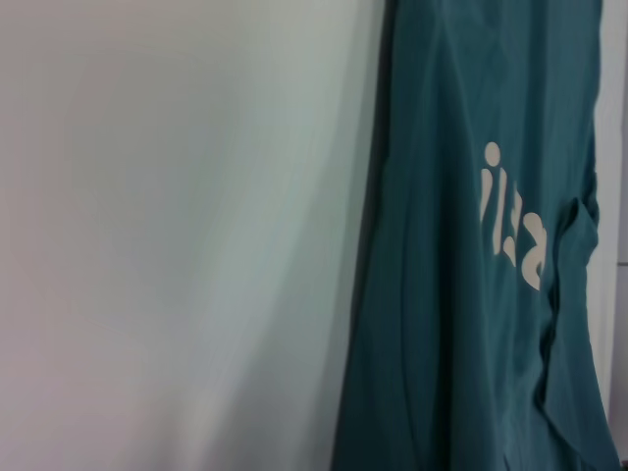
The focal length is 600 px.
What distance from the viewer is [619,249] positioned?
913mm

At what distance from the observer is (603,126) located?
742 millimetres

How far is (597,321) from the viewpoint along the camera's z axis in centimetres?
71.0

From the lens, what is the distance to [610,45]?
0.788 metres

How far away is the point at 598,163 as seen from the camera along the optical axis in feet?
2.287

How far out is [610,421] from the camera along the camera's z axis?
33.84 inches
